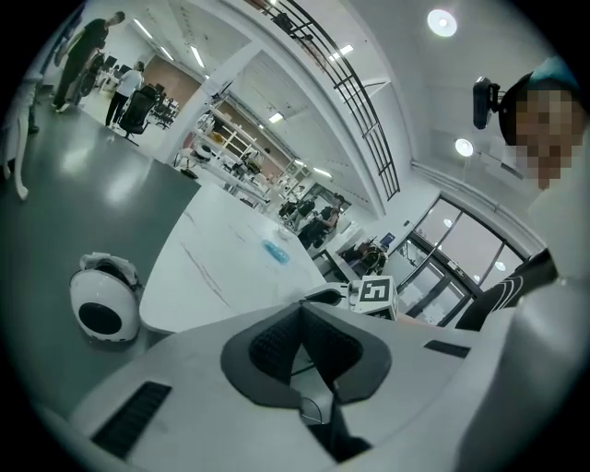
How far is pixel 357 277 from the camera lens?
176.4 centimetres

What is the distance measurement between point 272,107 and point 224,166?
2537 mm

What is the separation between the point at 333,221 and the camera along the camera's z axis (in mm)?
2550

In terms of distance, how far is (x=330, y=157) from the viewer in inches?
154.74

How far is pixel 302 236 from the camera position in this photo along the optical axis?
2.647m

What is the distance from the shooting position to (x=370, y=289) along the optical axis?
0.729ft

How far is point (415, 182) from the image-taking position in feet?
12.725

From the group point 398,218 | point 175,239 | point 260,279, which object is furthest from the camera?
point 398,218

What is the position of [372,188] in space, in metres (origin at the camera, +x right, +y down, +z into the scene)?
(2.035, -1.277, 3.475)

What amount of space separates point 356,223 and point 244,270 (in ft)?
15.466

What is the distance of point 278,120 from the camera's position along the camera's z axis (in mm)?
3281

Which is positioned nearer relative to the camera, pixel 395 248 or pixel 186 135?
pixel 186 135

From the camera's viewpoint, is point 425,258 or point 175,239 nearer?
point 175,239

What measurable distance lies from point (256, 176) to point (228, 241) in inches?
96.16

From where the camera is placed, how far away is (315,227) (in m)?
2.548

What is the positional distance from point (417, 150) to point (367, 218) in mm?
2916

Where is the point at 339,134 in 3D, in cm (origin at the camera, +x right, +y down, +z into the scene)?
(79.8, -196.4, 231.8)

